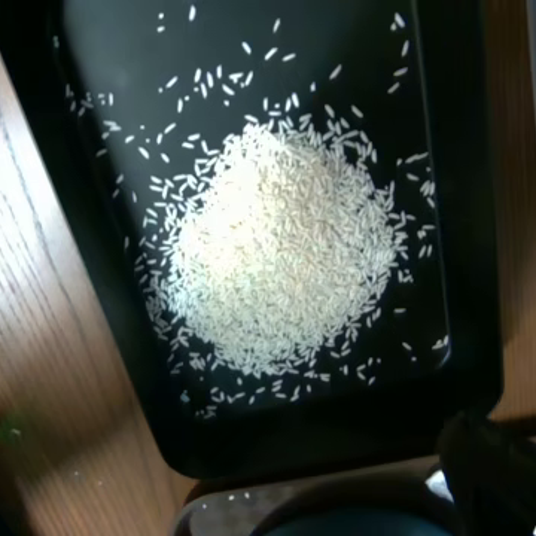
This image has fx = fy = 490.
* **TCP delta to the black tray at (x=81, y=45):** left 0.059 m / up 0.067 m / forward 0.178 m
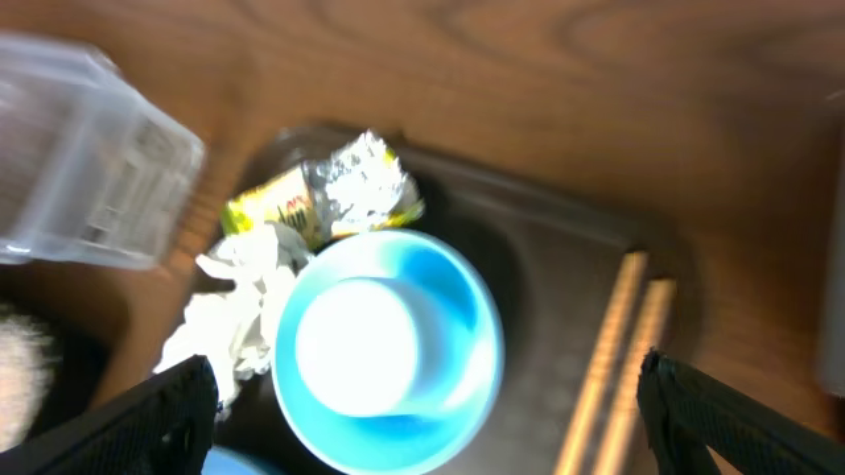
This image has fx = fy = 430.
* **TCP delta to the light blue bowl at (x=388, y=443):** left 0.016 m / down 0.117 m / forward 0.083 m
